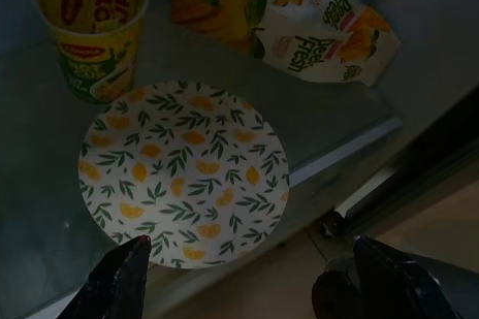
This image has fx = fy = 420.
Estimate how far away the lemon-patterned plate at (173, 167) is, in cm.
27.3
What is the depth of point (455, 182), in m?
0.329
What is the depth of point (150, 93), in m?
0.285
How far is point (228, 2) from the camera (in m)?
0.288
